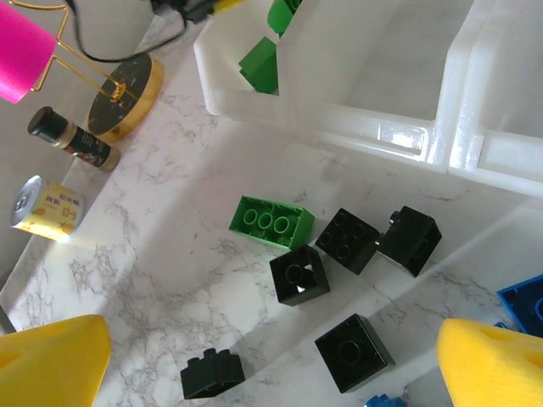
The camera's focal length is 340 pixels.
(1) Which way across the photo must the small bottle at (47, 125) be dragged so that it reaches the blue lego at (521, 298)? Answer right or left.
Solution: Right.
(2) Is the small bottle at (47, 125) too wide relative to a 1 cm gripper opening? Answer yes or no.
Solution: Yes.
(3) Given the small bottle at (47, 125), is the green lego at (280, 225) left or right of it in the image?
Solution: Right.
